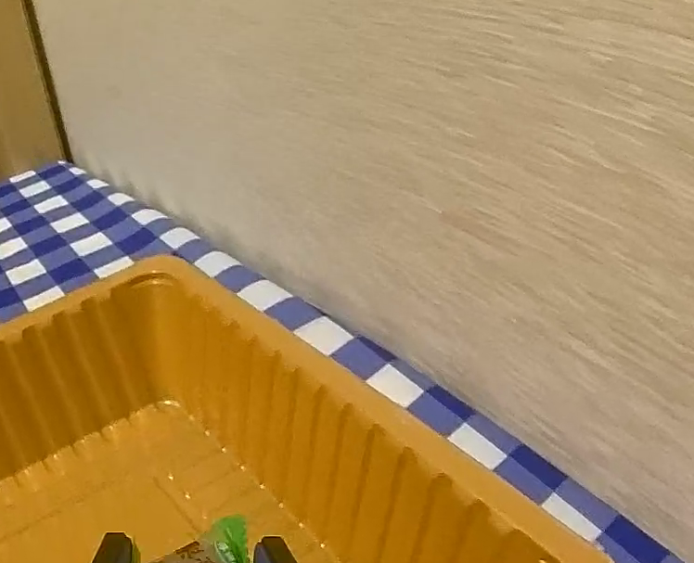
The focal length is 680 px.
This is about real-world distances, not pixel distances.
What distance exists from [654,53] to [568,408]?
0.493 feet

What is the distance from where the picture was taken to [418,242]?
12.79 inches

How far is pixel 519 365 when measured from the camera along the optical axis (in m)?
0.298

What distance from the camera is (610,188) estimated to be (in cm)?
22.9

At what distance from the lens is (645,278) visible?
23.0 centimetres

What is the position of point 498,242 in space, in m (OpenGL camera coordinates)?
(0.063, 0.017, -0.284)

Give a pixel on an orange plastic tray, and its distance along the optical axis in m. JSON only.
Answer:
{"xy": [381, 432], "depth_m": 0.231}

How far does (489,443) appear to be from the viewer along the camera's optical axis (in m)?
0.309

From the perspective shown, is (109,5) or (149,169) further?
(149,169)

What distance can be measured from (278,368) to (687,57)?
0.190m

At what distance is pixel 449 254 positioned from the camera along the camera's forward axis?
1.019 ft

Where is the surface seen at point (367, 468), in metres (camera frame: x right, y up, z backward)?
(0.008, -0.065, -0.240)

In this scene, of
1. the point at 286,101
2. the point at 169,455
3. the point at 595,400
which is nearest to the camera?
the point at 595,400

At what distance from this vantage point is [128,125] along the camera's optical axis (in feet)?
1.816

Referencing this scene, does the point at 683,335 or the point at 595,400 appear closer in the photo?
the point at 683,335

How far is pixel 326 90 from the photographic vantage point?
0.335m

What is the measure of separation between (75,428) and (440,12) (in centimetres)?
25.6

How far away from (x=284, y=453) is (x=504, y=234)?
127mm
